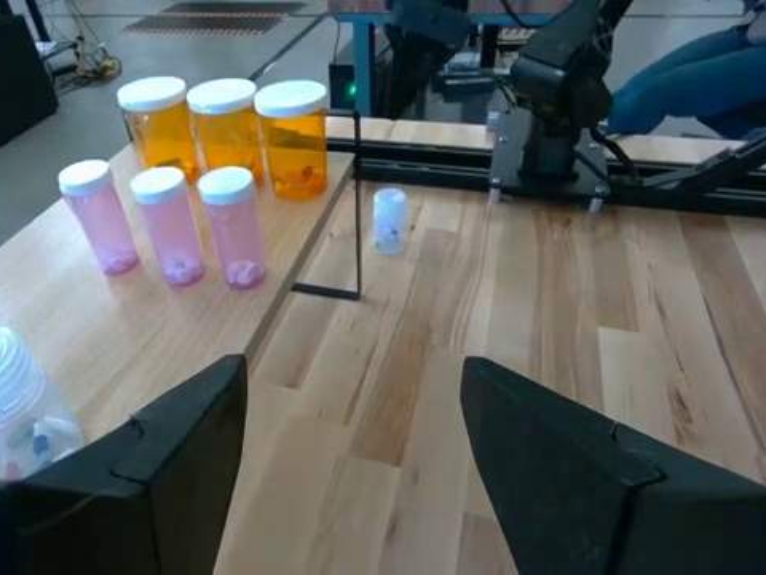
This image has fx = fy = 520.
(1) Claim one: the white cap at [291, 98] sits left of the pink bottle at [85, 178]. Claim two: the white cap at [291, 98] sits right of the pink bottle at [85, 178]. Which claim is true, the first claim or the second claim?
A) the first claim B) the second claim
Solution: B
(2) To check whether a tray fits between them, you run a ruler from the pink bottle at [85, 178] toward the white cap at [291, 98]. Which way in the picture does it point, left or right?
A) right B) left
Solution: A
